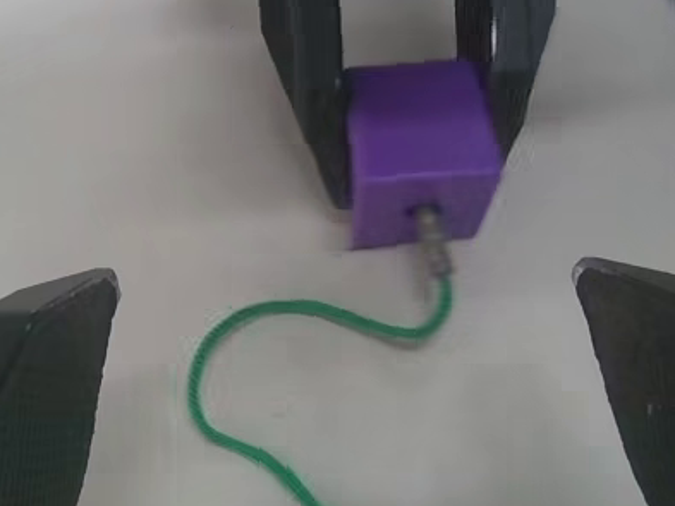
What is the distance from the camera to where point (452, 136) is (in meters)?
0.13

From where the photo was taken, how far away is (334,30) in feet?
0.43

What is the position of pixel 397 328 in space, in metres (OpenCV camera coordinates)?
(0.012, 0.015, 0.139)

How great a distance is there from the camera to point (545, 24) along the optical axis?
0.447ft

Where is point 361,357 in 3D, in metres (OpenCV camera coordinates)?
(0.005, 0.021, 0.139)

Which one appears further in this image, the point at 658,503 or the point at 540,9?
the point at 540,9

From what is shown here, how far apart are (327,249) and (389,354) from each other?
0.03 metres

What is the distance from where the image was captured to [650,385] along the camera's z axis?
8.5 centimetres

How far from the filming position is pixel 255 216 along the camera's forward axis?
153 mm

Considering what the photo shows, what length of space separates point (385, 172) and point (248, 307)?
0.135 feet

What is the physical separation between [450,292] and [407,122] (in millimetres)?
36

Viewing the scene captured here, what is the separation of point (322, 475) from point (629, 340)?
0.06 m

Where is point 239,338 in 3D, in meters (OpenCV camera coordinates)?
(-0.020, 0.018, 0.140)

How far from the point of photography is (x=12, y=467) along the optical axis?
0.212 ft

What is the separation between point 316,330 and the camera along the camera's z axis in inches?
5.56

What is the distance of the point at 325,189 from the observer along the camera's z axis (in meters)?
0.16

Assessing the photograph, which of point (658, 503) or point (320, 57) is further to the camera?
point (320, 57)

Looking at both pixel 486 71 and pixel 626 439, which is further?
pixel 486 71

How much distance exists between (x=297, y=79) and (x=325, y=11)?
0.56 inches

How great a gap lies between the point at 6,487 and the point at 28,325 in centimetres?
1.6

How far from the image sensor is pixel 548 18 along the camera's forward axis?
0.446ft
